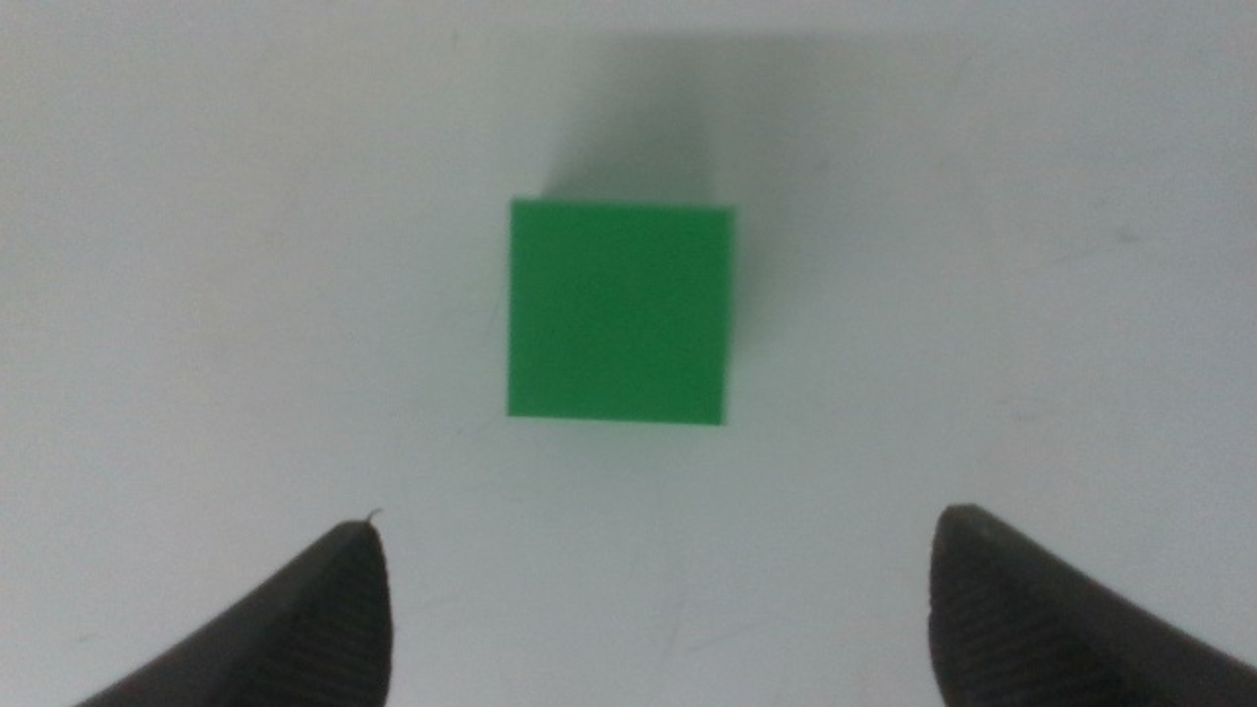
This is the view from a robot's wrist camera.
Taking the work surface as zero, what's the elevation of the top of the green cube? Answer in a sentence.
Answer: Its top is 50 mm up.
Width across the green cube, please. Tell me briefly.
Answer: 48 mm or so.
